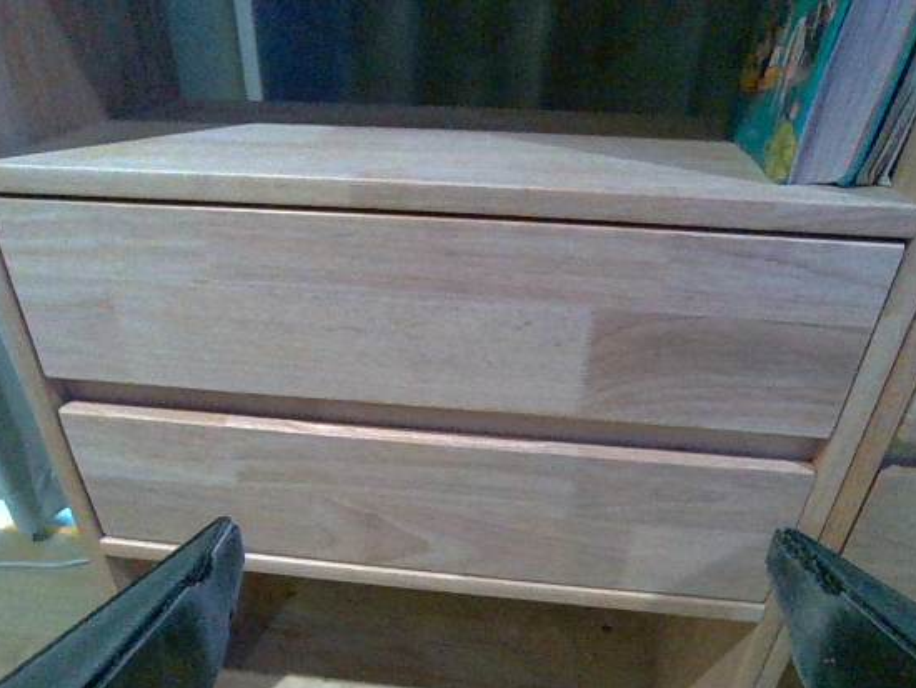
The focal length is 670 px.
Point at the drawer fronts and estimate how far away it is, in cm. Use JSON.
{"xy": [445, 319], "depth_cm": 41.7}
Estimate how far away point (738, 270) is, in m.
0.378
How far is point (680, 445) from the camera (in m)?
0.459
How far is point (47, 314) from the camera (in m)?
0.457
